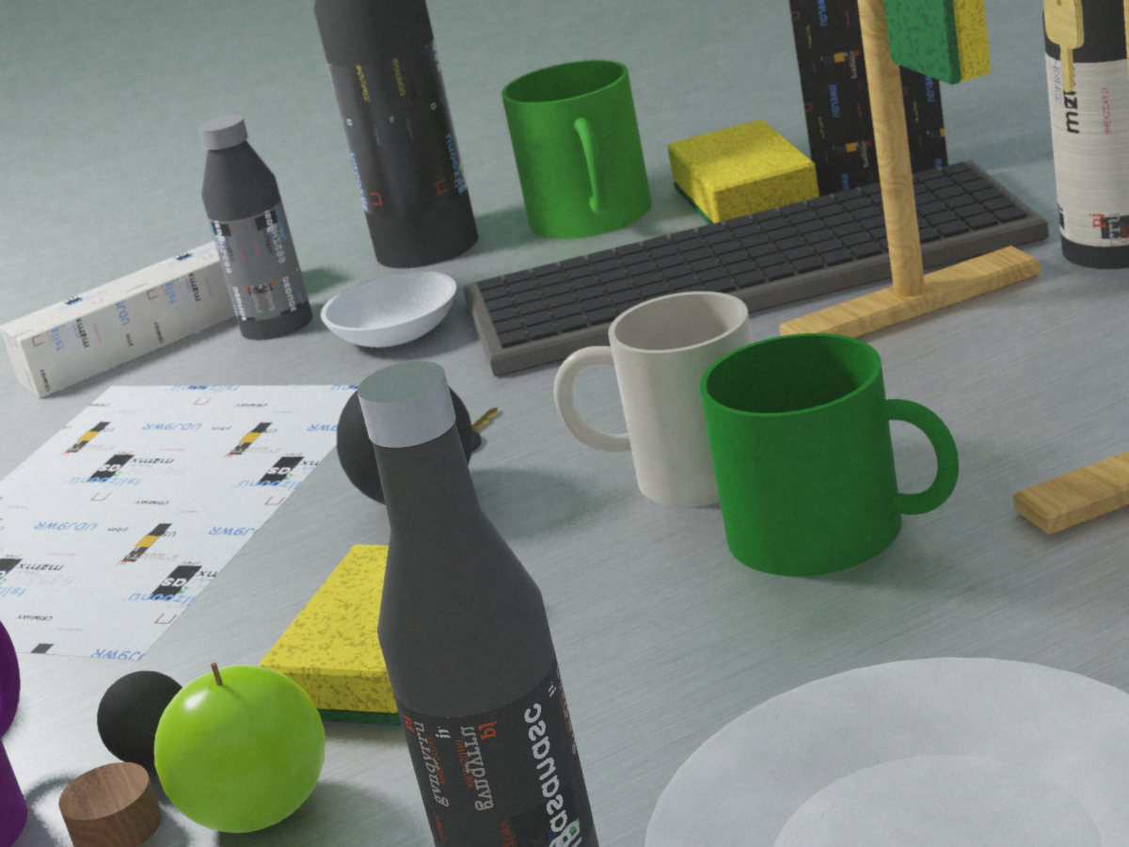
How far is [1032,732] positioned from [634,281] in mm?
539

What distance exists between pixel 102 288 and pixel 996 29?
76.5cm

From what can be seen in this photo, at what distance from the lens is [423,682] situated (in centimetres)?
68.2

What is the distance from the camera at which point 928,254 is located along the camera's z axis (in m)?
1.224

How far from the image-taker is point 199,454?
3.906 ft

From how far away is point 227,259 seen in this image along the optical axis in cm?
131.2

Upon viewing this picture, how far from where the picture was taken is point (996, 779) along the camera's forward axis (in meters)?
0.774

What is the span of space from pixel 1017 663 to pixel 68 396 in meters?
0.725

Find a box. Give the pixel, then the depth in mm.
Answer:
[119,321], 1332 mm

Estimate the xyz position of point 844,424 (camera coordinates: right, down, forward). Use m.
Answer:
(0.129, 0.001, 0.909)

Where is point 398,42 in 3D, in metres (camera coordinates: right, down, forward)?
(-0.112, -0.256, 1.331)

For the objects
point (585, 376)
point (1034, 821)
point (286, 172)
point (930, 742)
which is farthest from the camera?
point (286, 172)

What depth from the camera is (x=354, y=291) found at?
1321 mm

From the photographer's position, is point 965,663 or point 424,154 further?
point 424,154

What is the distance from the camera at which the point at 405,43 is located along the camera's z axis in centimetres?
133.4

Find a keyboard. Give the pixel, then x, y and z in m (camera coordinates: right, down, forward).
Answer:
(743,263), at (0.113, -0.102, 1.250)

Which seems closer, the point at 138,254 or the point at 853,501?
the point at 853,501

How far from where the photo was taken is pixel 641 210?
140.2 cm

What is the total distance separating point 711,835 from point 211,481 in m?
0.487
